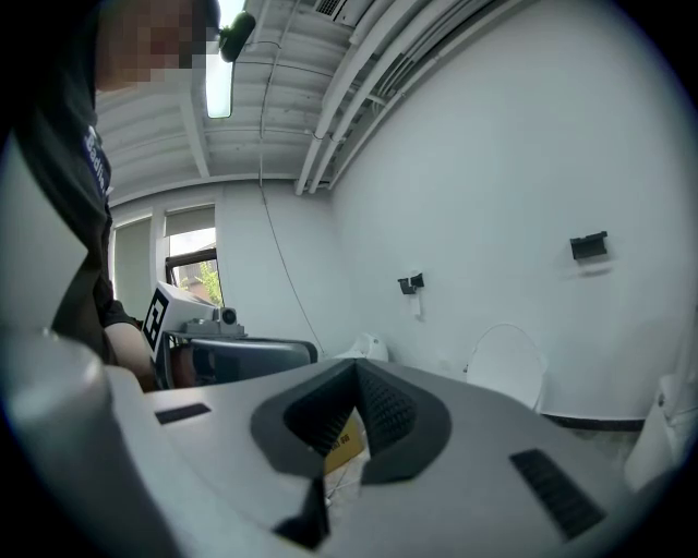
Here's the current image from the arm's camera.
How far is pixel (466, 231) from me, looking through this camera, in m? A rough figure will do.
0.9 m
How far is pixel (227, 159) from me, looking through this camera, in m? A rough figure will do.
1.4 m
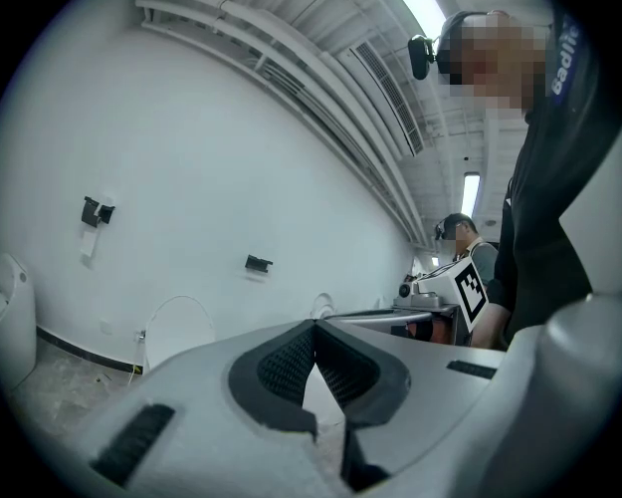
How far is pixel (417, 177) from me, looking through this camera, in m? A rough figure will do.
1.9 m
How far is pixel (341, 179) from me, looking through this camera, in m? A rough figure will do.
1.7 m
